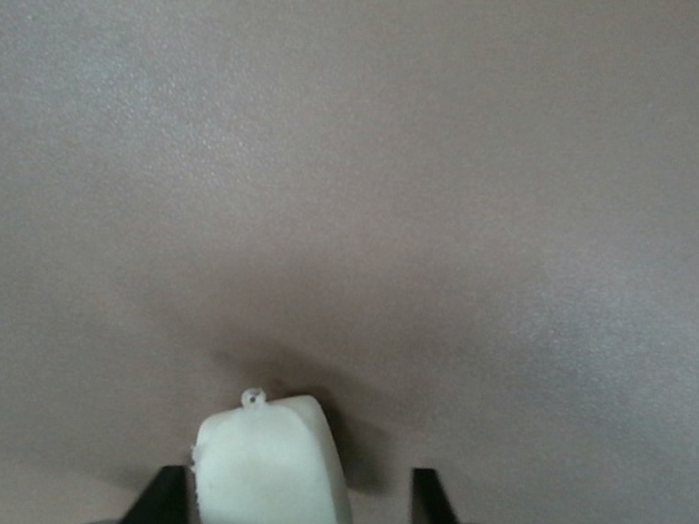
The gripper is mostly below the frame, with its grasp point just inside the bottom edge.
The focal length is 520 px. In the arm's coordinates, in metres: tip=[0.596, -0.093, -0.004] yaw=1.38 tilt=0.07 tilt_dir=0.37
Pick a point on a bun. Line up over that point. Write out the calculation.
Bun: at (275, 523)
Where the gripper would land: (297, 509)
Gap right in the image: about -0.004 m
Gap up in the image: about 0.014 m, after correcting for the viewing angle (in raw pixels, the point is below the landing spot)
Image right, in the arm's axes = (cos(yaw), sin(yaw)) = (cos(1.38), sin(1.38)) = (0.190, 0.982)
Image up, in the arm's axes = (-sin(yaw), cos(yaw)) = (-0.982, 0.190)
Move = gap right * image right + gap up * image up = -0.004 * (0.190, 0.982) + 0.014 * (-0.982, 0.190) = (-0.015, -0.001) m
New position = tip + move = (0.596, -0.093) + (-0.015, -0.001) = (0.581, -0.094) m
Distance to move = sqrt((-0.015)^2 + (-0.001)^2) = 0.015 m
Already lined up (within 0.02 m)? 0.015 < 0.02, so yes
